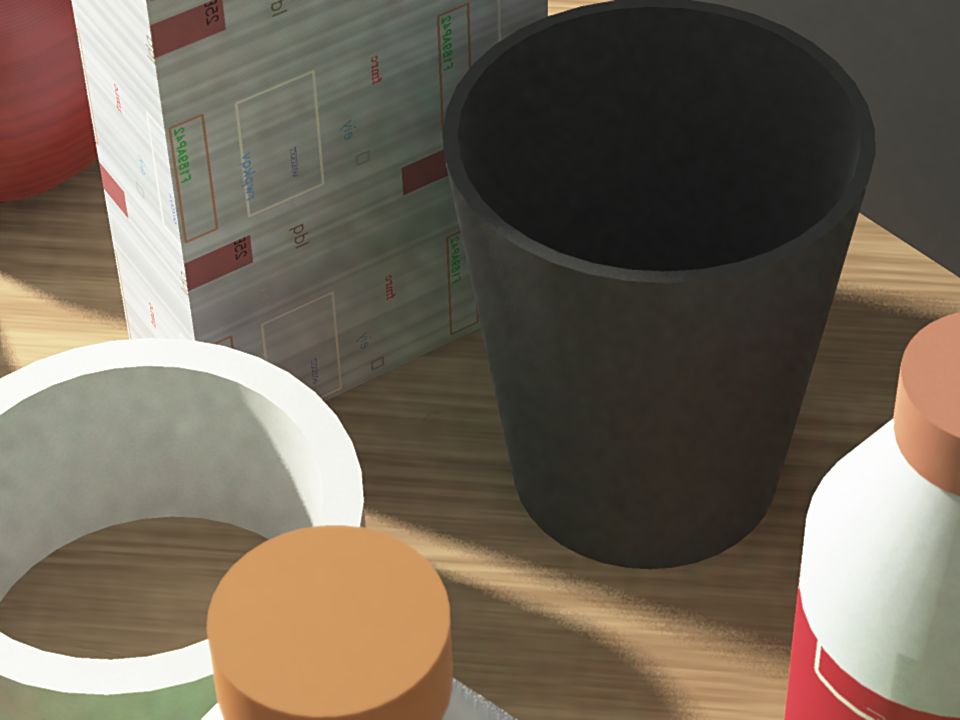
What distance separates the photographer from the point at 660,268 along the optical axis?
1.861 ft

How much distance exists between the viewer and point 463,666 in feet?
1.746

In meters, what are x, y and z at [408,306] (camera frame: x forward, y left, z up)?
(0.580, 0.016, 0.012)

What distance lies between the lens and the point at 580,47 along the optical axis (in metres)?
0.529

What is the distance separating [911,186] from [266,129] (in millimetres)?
169

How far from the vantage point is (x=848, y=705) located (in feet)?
1.430

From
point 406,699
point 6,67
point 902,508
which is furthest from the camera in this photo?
point 6,67

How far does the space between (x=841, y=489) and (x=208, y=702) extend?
0.129 m

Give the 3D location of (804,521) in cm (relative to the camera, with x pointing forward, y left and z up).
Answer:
(55.8, -7.1, -3.5)

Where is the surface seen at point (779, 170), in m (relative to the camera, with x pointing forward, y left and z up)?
(0.536, -0.063, 0.040)

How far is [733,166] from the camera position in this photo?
1.786 ft

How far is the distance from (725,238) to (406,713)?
26.3cm

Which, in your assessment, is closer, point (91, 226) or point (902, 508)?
point (902, 508)

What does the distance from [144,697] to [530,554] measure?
111 millimetres

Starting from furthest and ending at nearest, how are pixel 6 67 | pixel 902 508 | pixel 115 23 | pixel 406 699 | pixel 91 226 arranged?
1. pixel 91 226
2. pixel 6 67
3. pixel 115 23
4. pixel 902 508
5. pixel 406 699

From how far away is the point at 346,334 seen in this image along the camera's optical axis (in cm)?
57.4

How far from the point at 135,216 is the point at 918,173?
0.185 meters

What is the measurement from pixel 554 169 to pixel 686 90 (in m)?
0.033

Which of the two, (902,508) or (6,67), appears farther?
(6,67)

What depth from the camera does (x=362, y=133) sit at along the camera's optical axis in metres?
0.537

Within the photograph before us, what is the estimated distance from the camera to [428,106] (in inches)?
21.39

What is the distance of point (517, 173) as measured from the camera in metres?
0.536

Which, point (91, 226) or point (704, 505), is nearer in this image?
point (704, 505)
